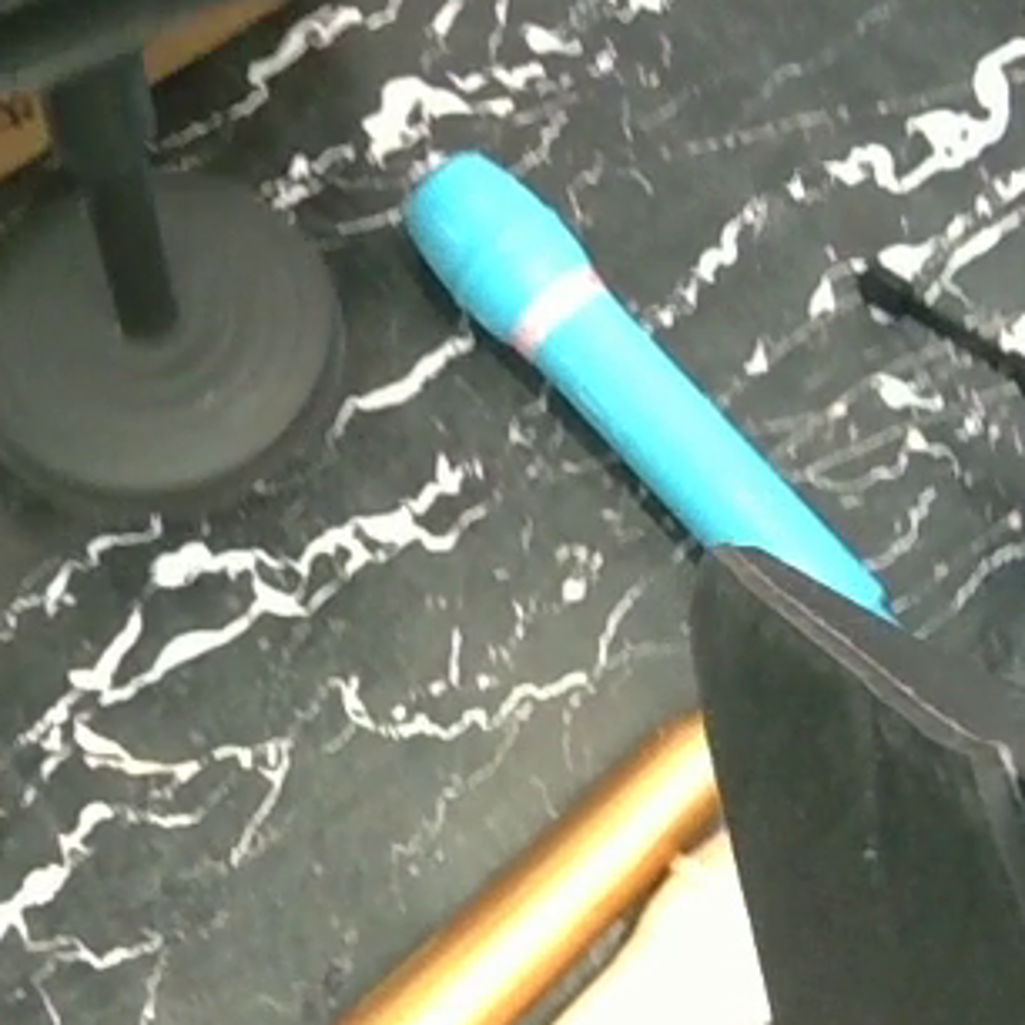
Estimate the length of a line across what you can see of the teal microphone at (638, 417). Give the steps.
Real size: about 3.5 cm
Opposite edges: (608, 448), (684, 372)
Size in pixels = sqrt((684 - 608)^2 + (448 - 372)^2) = 107 px
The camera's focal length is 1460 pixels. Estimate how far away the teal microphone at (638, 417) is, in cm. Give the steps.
Depth = focal length * real size / size in pixels = 1460 * 3.5 / 107 = 47.8 cm
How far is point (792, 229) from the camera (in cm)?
52.3
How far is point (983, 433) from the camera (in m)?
0.486
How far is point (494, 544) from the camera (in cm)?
48.7
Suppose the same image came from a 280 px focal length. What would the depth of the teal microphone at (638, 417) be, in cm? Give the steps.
Depth = focal length * real size / size in pixels = 280 * 3.5 / 107 = 9.2 cm
